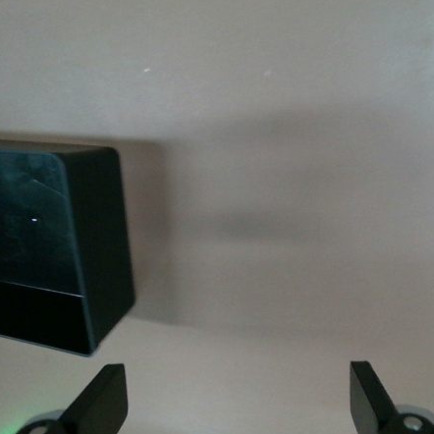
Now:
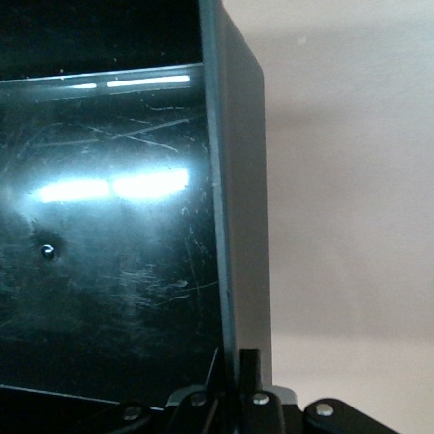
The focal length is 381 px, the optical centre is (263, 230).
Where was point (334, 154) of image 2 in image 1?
[291, 156]
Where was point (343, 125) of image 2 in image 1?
[298, 134]
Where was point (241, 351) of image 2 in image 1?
on the gripper
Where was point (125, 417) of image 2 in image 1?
on the gripper
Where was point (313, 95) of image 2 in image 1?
[277, 112]
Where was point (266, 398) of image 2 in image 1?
on the gripper
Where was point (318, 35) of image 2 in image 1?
[280, 68]
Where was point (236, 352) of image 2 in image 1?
on the gripper
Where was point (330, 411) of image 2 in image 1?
on the gripper
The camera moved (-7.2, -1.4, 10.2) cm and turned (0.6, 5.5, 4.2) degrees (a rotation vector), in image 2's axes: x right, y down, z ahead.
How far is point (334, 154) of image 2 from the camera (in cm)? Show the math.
Match in image 1: (291, 156)
Lens distortion: small
With the camera's turn undone = (291, 156) rotated by (-0.6, -5.5, -4.2) degrees = (249, 160)
Shift in x = 249 - 334 = -85 px
Pixels from centre = 249 - 263 = -14 px
Depth = (focal length * move right - pixels from centre * move ahead) / shift = (381 * (-7.2) - (-14) * 10.2) / (-85) = (-2743.2 - (-142.8)) / (-85) = -2600.4 / (-85) = 30.6 cm
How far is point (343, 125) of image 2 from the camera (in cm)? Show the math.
Match in image 1: (298, 134)
Lens distortion: small
With the camera's turn undone = (298, 134) rotated by (-0.6, -5.5, -4.2) degrees = (254, 138)
Shift in x = 254 - 343 = -89 px
Pixels from centre = 254 - 263 = -9 px
Depth = (focal length * move right - pixels from centre * move ahead) / shift = (381 * (-7.2) - (-9) * 10.2) / (-89) = (-2743.2 - (-91.8)) / (-89) = -2651.4 / (-89) = 29.8 cm
